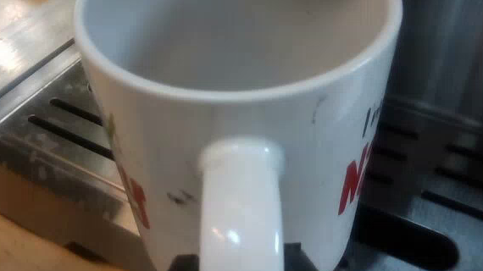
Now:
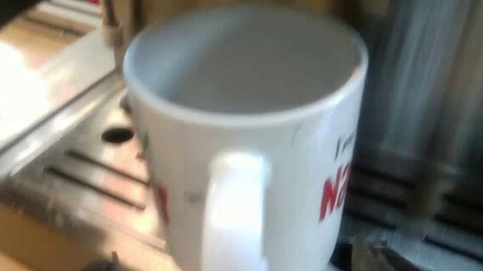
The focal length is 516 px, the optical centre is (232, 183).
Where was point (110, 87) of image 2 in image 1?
hidden
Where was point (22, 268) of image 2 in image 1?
[13, 224]
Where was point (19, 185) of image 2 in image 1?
[2, 138]
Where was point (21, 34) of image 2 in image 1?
out of view
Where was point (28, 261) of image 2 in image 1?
[17, 217]
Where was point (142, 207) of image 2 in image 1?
hidden
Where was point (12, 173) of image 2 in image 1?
out of view
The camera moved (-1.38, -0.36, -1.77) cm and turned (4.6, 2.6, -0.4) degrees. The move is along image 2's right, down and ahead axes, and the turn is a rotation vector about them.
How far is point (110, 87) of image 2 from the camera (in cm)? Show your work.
Same point in image 1: hidden, so can't triangulate
Estimated depth ≈ 33.5 cm
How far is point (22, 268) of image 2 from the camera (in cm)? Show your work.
Same point in image 1: (13, 224)
Lens distortion: small
With the camera's turn undone = (13, 224) rotated by (-4.6, -2.6, 0.4) degrees = (-18, 266)
Shift in x = -18 − 22 = -40 px
Pixels from centre = -18 − 232 = -250 px
Depth = (focal length × move right − pixels from centre × move ahead) / shift = (516 × (-1.38) − (-250) × (-1.77)) / (-40) = (-712.08 − 442.5) / (-40) = -1154.58 / (-40) = 28.9 cm
